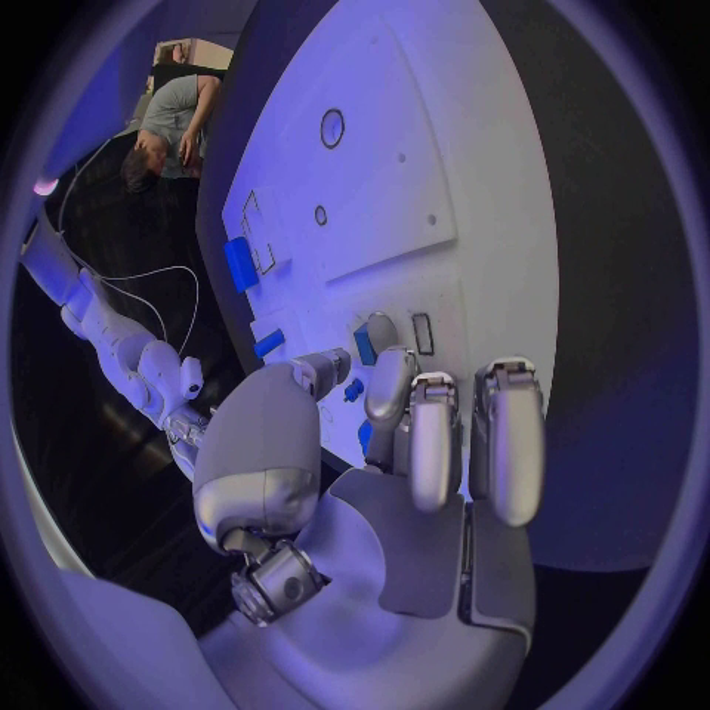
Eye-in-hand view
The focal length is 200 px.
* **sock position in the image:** Sock not visible
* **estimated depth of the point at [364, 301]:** 14.7 cm
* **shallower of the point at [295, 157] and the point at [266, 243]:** The point at [295, 157]
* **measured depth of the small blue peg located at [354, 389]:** 19.2 cm
